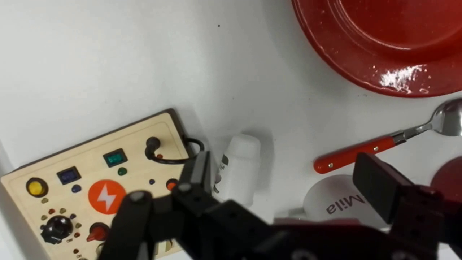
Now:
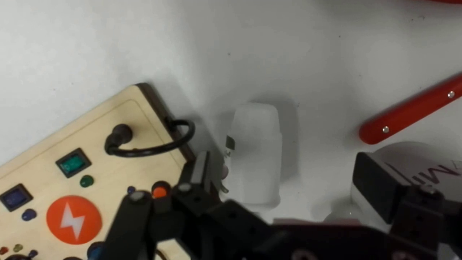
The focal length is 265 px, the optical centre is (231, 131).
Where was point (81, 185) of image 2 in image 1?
[118, 173]
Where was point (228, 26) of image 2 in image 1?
[236, 80]
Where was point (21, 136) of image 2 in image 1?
[75, 131]
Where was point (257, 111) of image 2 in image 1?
[246, 142]
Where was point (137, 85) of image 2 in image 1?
[168, 112]
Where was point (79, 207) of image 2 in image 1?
[113, 189]
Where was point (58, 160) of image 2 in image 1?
[105, 154]
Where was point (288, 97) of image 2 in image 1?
[269, 133]
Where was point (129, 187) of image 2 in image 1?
[150, 180]
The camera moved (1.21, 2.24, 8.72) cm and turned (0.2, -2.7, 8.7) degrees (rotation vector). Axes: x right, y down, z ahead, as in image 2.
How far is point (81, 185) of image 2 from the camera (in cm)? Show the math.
In image 1: (118, 173)
Lens distortion: small
Without the rotation = (118, 173) rotated by (-0.2, 2.7, -8.7) degrees = (140, 189)
Shift in x = 140 − 81 = 59 px
Pixels from centre = 140 − 231 = -91 px
Depth = (focal length × move right − pixels from centre × move ahead) / shift = (265 × 1.21 − (-91) × 8.72) / 59 = (320.65 − (-793.52)) / 59 = 1114.17 / 59 = 18.9 cm
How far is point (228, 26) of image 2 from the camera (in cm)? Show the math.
In image 1: (236, 80)
Lens distortion: small
Without the rotation = (236, 80) rotated by (-0.2, 2.7, -8.7) degrees = (241, 80)
Shift in y = 80 − 26 = 54 px
Pixels from centre = 80 − 131 = -51 px
Depth = (focal length × move down − pixels from centre × move ahead) / shift = (265 × 2.24 − (-51) × 8.72) / 54 = (593.6 − (-444.72)) / 54 = 1038.32 / 54 = 19.2 cm
